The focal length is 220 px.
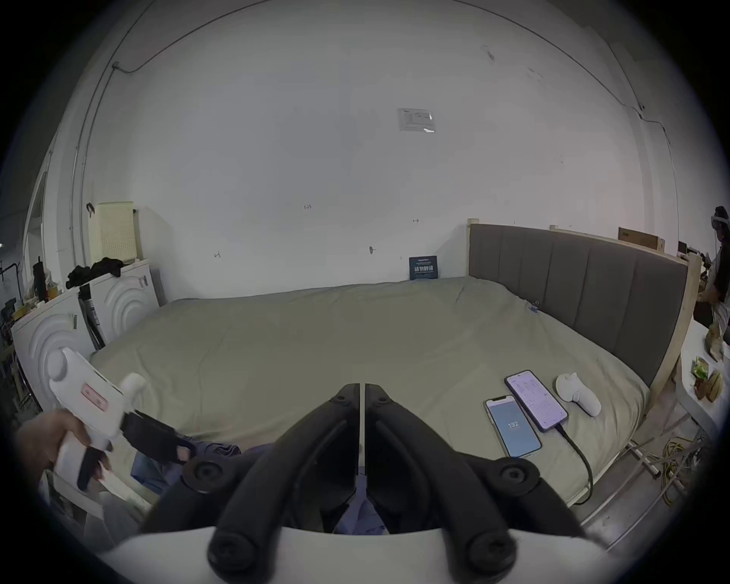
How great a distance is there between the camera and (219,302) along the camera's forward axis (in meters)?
1.075

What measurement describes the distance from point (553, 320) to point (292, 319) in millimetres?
923

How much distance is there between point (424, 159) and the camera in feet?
3.533

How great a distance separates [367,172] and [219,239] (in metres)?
0.987

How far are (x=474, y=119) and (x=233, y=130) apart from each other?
60.69 inches

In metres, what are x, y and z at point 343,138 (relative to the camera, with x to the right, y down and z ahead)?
(-0.125, -0.871, 1.017)

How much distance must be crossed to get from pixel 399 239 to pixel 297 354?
0.891 metres

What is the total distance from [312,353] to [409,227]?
0.922m

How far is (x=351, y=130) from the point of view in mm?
1005

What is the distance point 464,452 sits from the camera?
0.860ft

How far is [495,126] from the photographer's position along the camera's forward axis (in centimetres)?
100.1

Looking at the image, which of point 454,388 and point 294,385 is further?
point 294,385

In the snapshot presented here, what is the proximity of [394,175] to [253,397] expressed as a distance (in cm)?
120.8

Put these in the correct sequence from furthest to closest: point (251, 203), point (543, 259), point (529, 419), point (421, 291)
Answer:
point (251, 203) > point (421, 291) > point (543, 259) > point (529, 419)

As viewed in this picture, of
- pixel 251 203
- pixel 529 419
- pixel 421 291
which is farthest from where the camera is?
pixel 251 203

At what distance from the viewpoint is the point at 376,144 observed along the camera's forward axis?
103.9cm

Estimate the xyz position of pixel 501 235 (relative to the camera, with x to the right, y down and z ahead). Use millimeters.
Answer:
(616, -256, 830)

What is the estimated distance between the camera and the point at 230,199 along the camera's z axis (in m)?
1.069

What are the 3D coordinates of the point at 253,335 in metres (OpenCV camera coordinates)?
(-0.391, 0.148, 0.680)

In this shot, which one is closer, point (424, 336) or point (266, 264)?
point (424, 336)

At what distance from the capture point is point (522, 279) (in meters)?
0.700

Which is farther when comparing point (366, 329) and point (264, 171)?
point (264, 171)

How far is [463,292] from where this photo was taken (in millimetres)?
880
